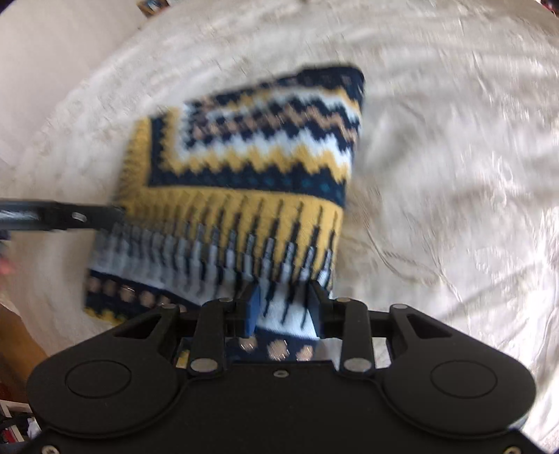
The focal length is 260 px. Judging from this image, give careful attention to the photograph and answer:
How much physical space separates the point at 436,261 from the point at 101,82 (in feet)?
2.79

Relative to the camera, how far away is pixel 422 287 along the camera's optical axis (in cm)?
15.1

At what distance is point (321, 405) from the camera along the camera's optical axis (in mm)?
45

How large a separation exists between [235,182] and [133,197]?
10.2 cm

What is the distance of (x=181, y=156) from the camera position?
20.9cm

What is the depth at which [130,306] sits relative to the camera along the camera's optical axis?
0.574 feet

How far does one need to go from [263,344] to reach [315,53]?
0.35 metres

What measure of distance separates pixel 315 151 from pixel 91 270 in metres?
0.20

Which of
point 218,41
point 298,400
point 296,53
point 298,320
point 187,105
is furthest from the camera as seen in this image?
point 218,41

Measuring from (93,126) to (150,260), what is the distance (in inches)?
16.82

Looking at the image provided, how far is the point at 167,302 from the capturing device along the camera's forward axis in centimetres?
17.5

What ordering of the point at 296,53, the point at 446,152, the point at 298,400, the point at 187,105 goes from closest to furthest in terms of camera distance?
1. the point at 298,400
2. the point at 446,152
3. the point at 187,105
4. the point at 296,53

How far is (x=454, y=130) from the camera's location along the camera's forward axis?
0.615 feet

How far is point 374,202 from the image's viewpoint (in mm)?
185

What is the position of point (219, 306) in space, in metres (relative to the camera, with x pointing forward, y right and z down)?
(0.093, -0.024, 0.028)

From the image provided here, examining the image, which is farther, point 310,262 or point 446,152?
point 446,152

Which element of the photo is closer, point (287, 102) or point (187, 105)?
point (287, 102)

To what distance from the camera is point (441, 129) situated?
19.2 centimetres

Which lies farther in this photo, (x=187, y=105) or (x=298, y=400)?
(x=187, y=105)

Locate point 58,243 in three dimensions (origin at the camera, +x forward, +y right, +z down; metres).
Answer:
(0.269, -0.318, 0.018)

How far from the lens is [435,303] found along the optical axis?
145mm

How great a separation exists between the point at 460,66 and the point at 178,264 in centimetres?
38.2

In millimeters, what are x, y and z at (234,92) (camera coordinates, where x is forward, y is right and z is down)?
(242, -49, -145)
